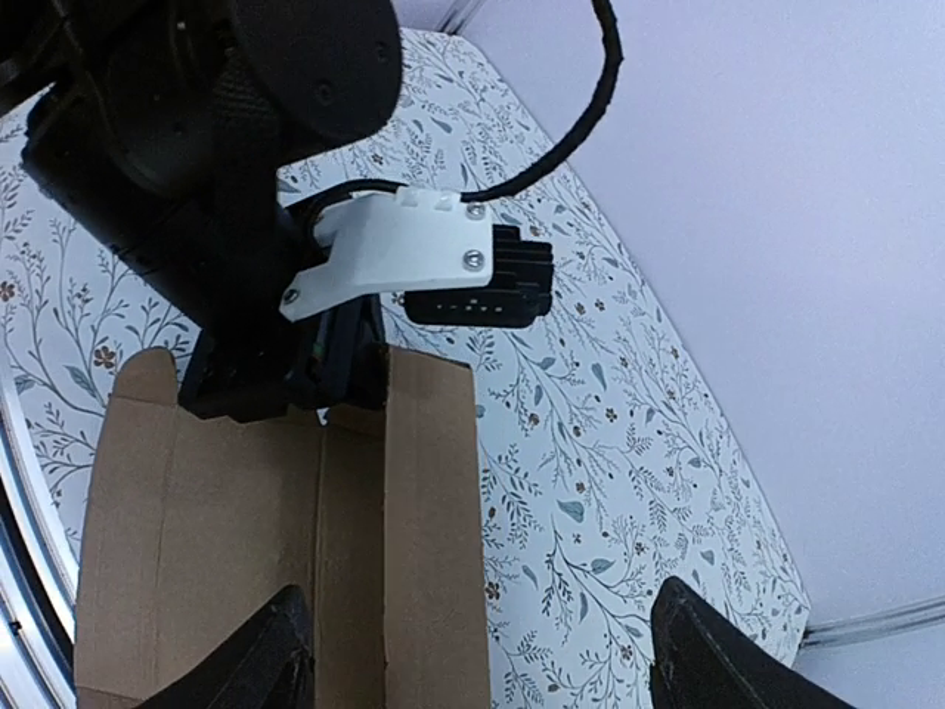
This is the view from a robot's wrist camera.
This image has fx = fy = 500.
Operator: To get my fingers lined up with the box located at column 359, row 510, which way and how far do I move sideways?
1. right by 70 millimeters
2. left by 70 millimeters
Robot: 2. left by 70 millimeters
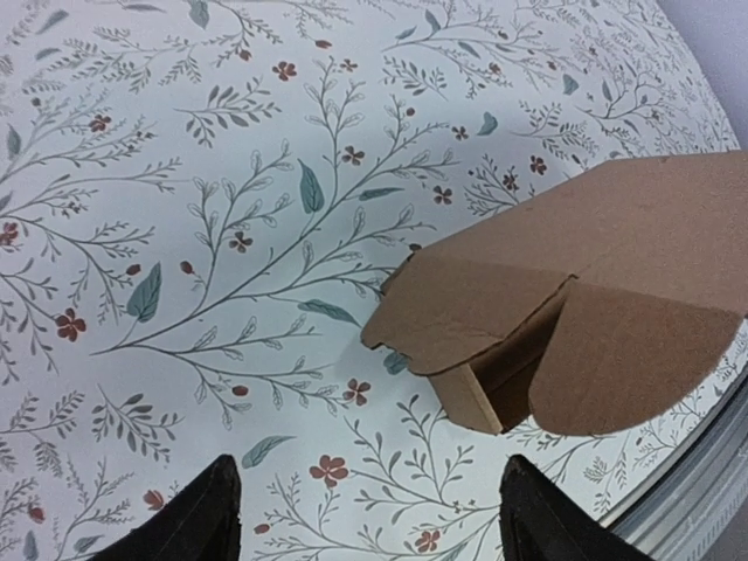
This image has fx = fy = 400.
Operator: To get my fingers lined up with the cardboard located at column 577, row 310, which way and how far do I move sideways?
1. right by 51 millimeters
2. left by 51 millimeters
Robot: 1. right by 51 millimeters
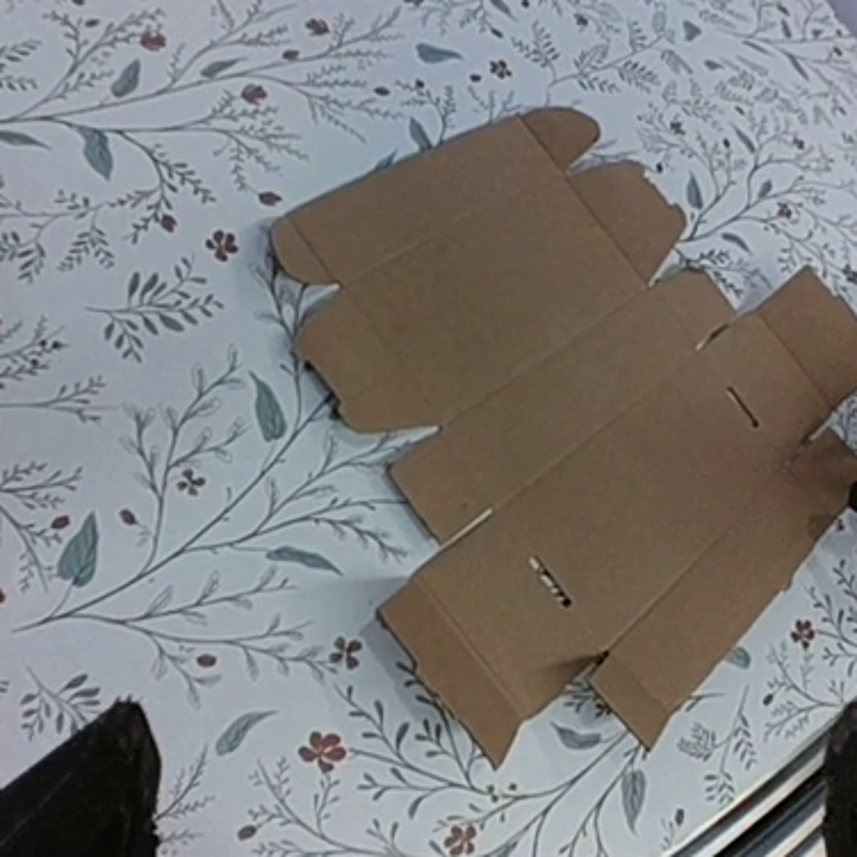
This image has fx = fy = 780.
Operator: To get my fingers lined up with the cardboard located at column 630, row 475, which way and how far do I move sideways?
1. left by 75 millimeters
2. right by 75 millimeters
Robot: 2. right by 75 millimeters
